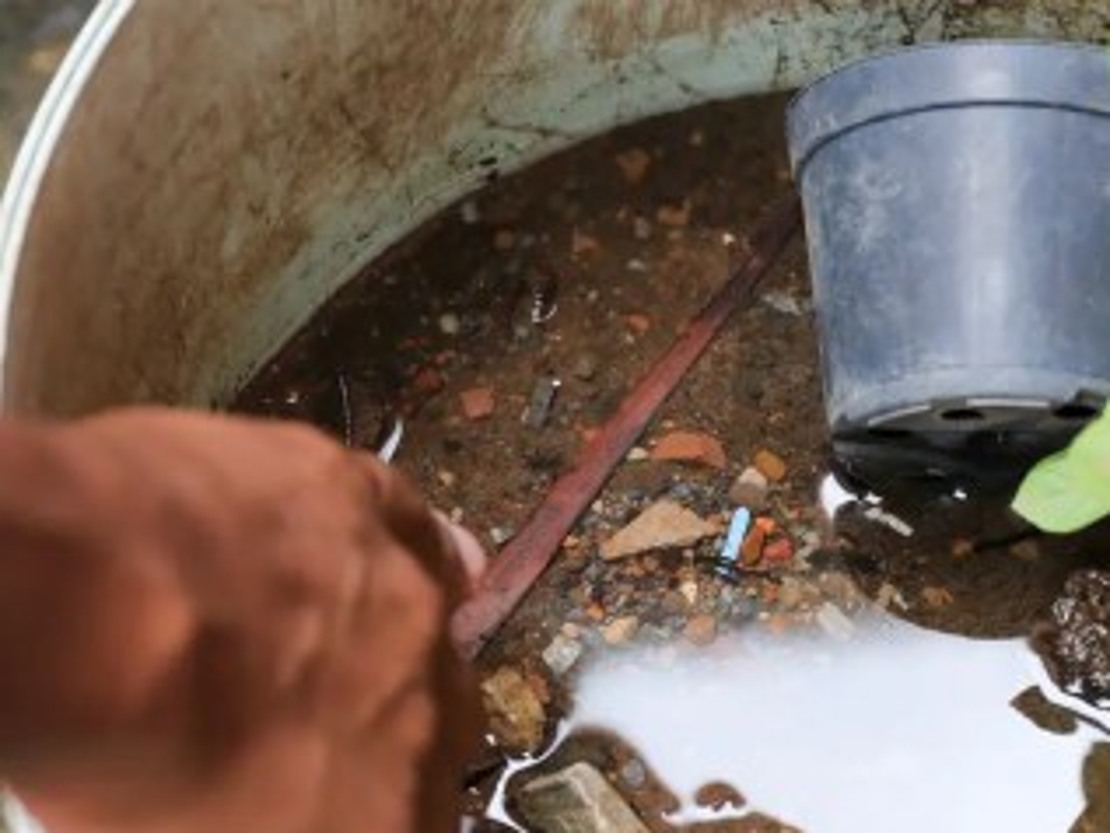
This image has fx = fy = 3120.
Measure how far the flower pot rim at column 936, row 92 and the black plastic flower pot at column 968, row 253 are from each other.
Answer:
4.0 cm
